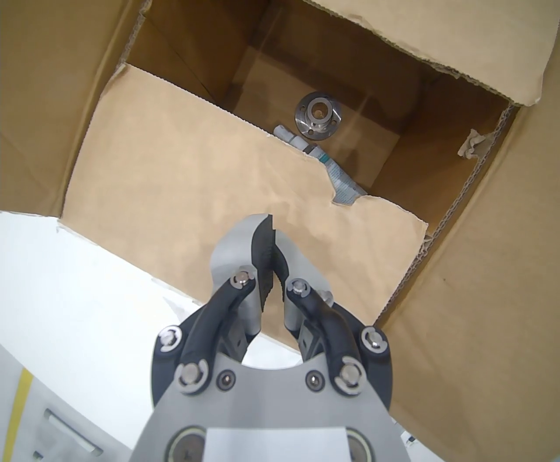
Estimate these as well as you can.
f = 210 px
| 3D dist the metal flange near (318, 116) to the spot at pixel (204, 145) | 180 millimetres |
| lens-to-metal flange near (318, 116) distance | 252 millimetres |
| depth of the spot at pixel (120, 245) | 142 millimetres |
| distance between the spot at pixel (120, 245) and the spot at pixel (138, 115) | 87 millimetres |
